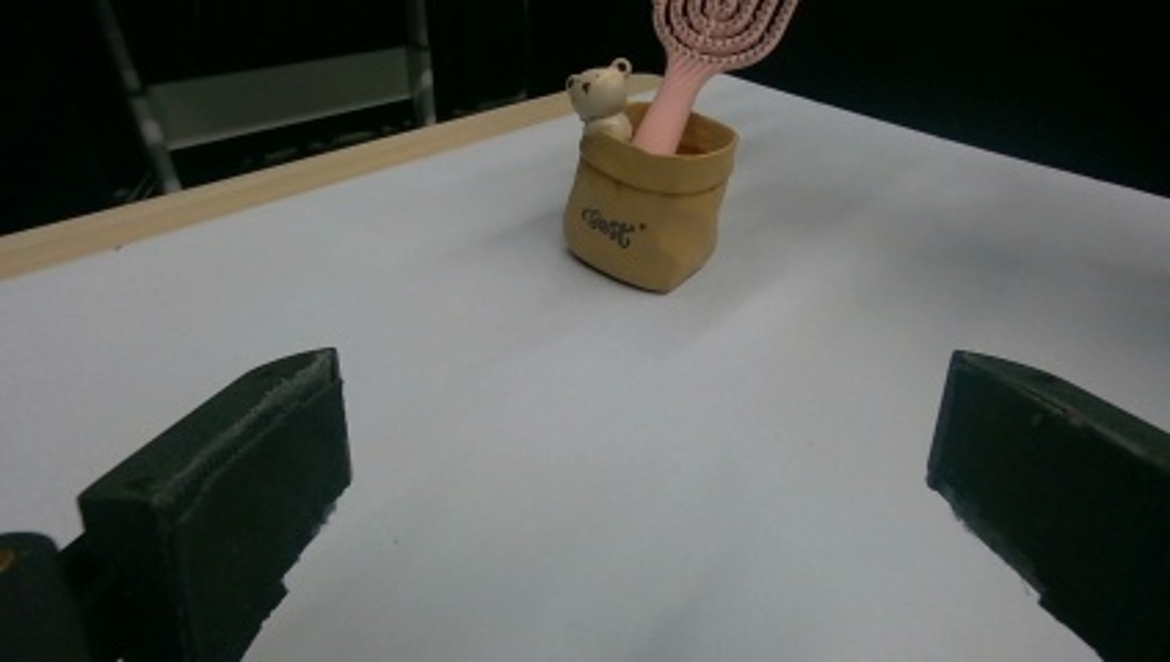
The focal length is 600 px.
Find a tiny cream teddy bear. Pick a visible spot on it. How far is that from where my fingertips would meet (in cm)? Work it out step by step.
Where the fingertips would meet: pixel (636, 370), depth ≈ 11.4 cm
Tiny cream teddy bear: pixel (594, 89), depth ≈ 28.1 cm
Forward = object depth - fingertip depth = 28.1 - 11.4 = 16.7 cm
Right of the fingertips ≈ -0.5 cm
Down from the fingertips ≈ -12.1 cm
Straight-line distance = √(forward² + right² + down²) = √(16.7² + (-0.5)² + (-12.1)²) = 20.6 cm
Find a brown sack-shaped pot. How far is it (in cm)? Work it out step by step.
Pixel: (647, 197)
Edge pixels: (575, 179), (715, 211)
Size in the image = √((715 - 575)² + (211 - 179)²) = 144 px
Real size ≈ 7.4 cm
Depth = focal length × real size / size in the image = 600 × 7.4 / 144 = 30.8 cm
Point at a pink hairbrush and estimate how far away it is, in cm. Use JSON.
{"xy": [721, 34], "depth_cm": 31.1}
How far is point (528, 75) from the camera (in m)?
1.71
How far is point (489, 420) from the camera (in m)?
0.24
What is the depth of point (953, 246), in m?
0.39
